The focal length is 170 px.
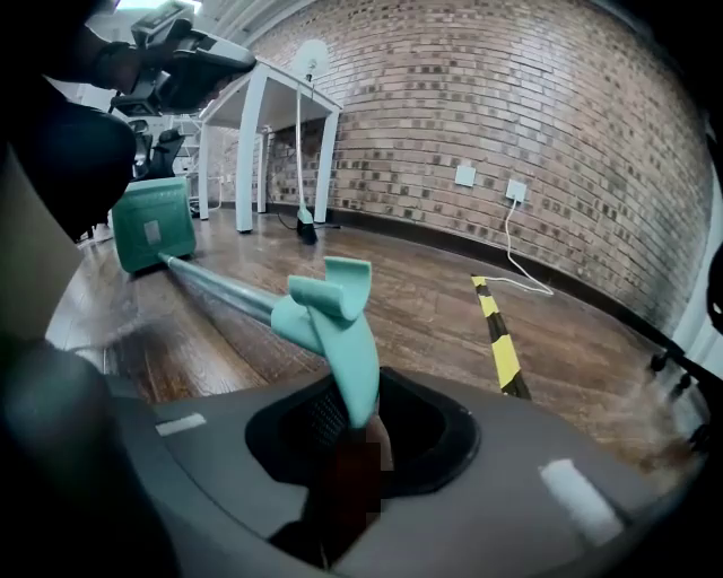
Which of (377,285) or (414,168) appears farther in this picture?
(414,168)

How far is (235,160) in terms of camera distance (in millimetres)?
1339

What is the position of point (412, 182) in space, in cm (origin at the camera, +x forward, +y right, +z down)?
(78.1, 24.8, -54.0)

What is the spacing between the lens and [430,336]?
0.233 metres

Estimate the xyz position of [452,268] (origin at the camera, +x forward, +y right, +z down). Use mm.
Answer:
(559, 308, -66)

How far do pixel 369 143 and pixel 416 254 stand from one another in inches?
28.04

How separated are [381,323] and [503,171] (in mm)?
910

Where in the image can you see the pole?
[220,288]

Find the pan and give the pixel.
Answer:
[153,231]

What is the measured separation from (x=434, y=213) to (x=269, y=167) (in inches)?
54.10

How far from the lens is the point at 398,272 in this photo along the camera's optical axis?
442mm

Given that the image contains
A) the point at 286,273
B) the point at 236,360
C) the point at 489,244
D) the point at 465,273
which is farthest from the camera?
the point at 489,244

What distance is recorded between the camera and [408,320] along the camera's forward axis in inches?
10.36

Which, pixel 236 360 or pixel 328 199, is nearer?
pixel 236 360

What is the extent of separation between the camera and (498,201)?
2.059ft

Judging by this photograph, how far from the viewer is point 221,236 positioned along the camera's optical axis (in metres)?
0.564

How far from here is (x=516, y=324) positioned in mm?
284

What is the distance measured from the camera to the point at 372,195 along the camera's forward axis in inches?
35.47

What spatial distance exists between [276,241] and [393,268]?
0.425 metres
